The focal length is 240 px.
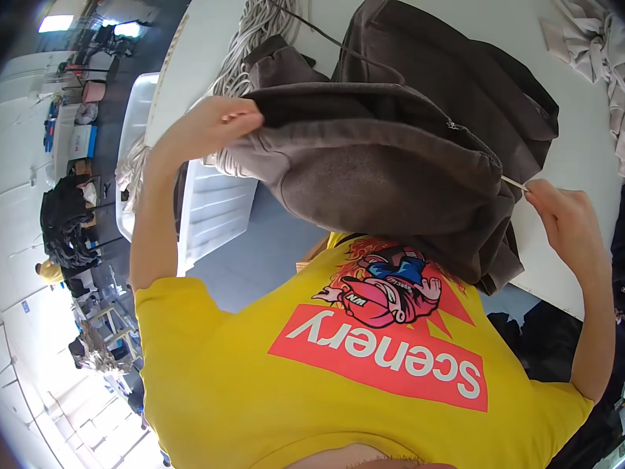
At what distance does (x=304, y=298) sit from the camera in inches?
10.03

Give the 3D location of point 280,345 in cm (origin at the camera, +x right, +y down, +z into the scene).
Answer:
(-2.8, 9.6, 19.2)

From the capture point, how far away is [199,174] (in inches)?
33.04

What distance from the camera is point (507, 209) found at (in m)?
0.24

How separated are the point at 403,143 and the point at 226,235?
1.28 meters

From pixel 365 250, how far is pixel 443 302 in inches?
5.22

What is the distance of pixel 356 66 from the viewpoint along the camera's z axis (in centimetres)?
34.1

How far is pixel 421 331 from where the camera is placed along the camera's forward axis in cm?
20.8

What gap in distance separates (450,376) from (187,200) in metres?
0.96

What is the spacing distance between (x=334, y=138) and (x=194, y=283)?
0.26 metres

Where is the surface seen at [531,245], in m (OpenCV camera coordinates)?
(0.427, 0.016, 0.324)

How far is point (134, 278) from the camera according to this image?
261 millimetres

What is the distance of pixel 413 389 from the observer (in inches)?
6.13

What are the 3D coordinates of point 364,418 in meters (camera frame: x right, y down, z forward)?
(0.035, 0.128, 0.129)

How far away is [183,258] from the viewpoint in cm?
95.5

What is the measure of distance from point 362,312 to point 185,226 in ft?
2.92

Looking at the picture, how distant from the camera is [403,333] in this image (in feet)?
0.67

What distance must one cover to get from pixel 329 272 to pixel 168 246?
0.22 metres
